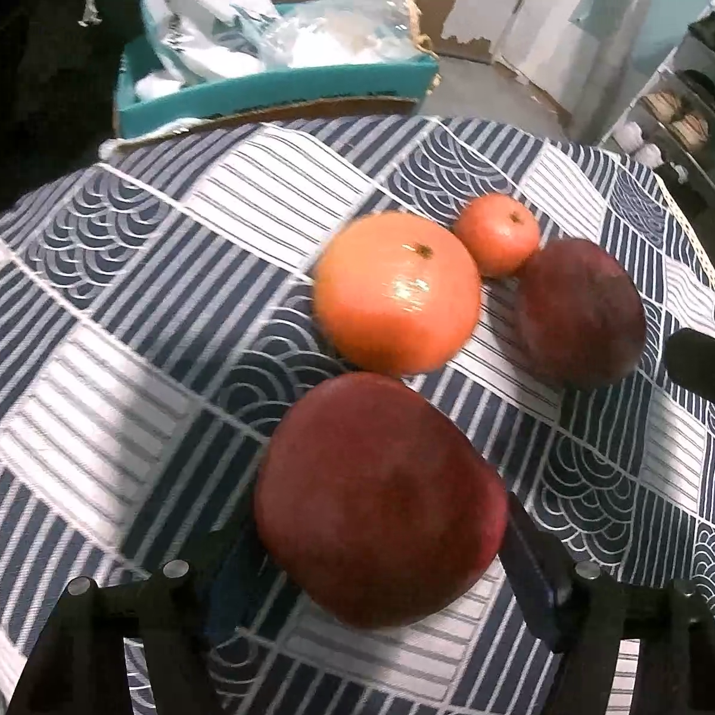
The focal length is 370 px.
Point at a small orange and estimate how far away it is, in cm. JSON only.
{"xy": [397, 294], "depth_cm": 11.8}
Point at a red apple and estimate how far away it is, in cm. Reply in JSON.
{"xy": [380, 509], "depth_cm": 7.8}
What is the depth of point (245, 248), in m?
0.158
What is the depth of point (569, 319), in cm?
13.8
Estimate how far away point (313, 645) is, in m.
0.119
